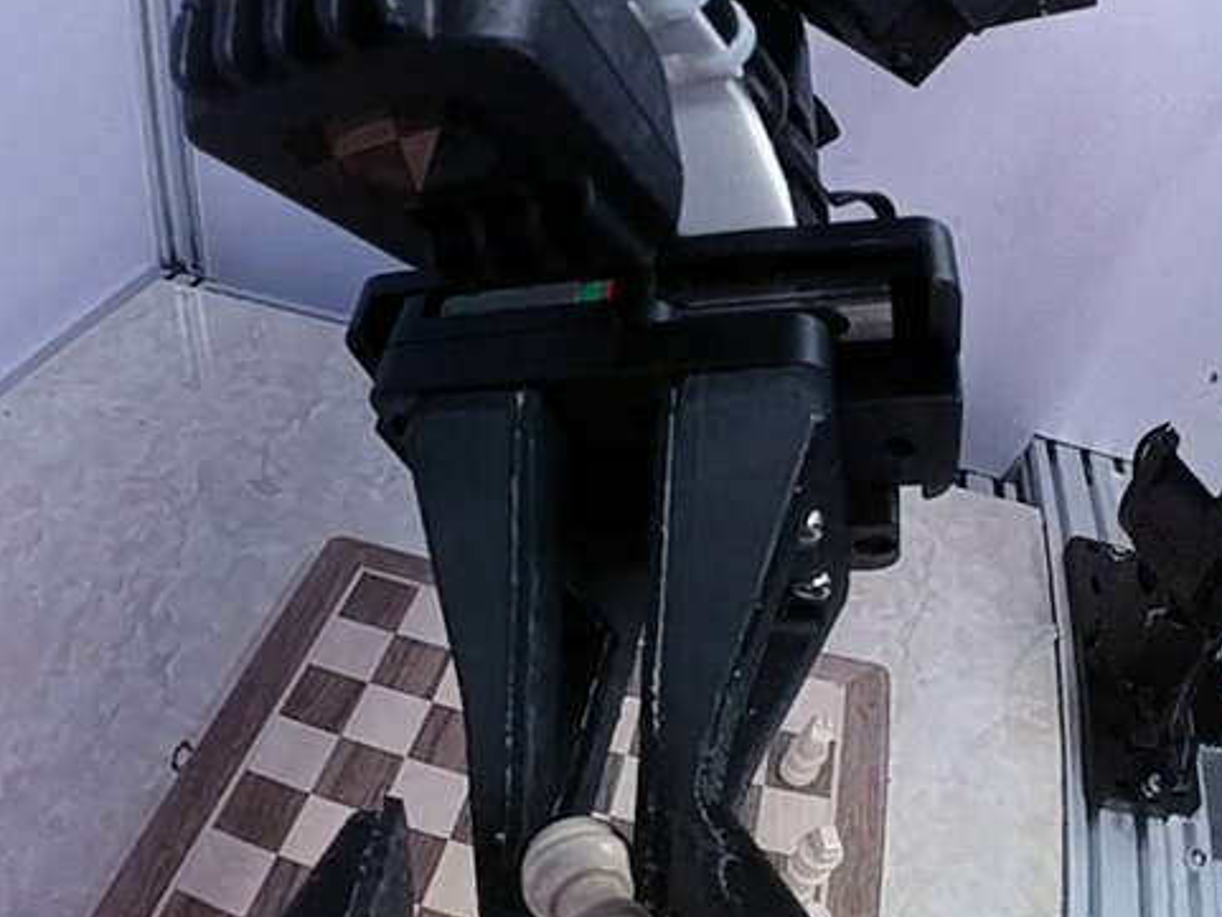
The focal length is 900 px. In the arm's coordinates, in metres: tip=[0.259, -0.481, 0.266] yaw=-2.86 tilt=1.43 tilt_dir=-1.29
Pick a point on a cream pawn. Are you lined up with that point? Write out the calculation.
Cream pawn: pixel (603, 908)
Going straight down, the gripper lands at: (535, 887)
Gap right in the image ≈ 0.008 m
Gap up in the image ≈ -0.005 m
Image right, in the arm's axes = (cos(yaw), sin(yaw)) = (cos(-2.86), sin(-2.86)) = (-0.961, -0.278)
Image up, in the arm's axes = (-sin(yaw), cos(yaw)) = (0.278, -0.961)
Move = gap right × image right + gap up × image up = 0.008 × (-0.961, -0.278) + (-0.005) × (0.278, -0.961) = (-0.009, 0.003) m
Target = tip + move = (0.259, -0.481) + (-0.009, 0.003) = (0.250, -0.478) m
Distance to move = √((-0.009)² + 0.003²) = 0.009 m
Lined up (within 0.02 m)? 0.009 < 0.02, so yes
